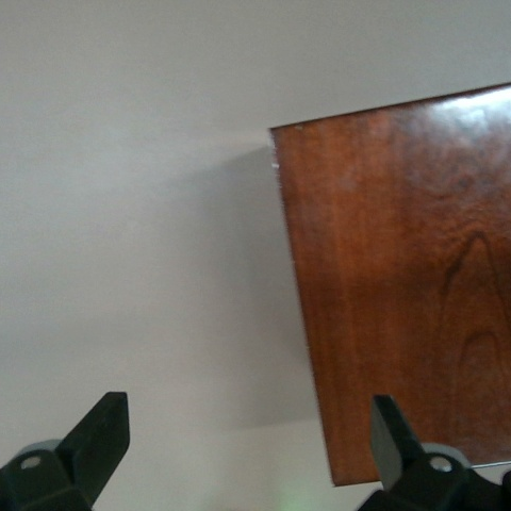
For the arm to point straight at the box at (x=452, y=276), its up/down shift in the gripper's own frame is 32 mm up.
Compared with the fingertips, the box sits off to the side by 163 mm right.
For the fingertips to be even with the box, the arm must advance 194 mm.
